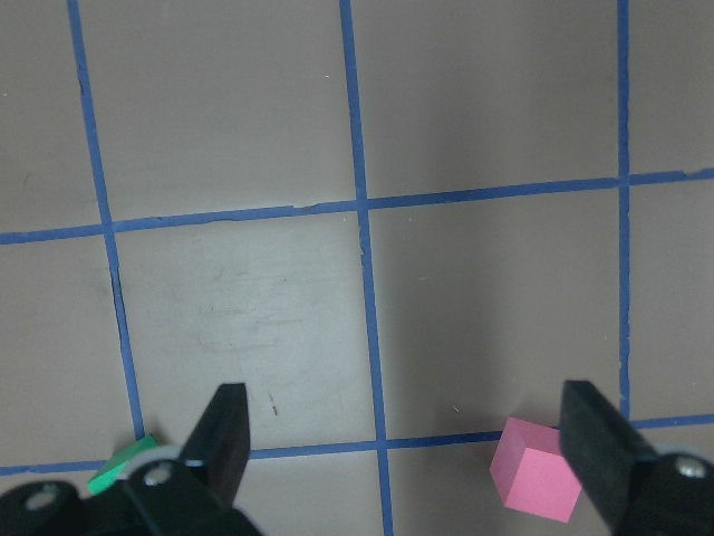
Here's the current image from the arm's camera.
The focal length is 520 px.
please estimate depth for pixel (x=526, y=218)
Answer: 48.0 cm
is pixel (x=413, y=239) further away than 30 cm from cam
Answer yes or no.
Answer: yes
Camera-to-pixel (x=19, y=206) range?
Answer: 48.3 cm
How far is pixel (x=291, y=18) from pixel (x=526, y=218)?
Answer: 27.4 cm
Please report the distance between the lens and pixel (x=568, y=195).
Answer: 47.7 cm
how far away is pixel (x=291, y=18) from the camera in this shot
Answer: 45.6 cm
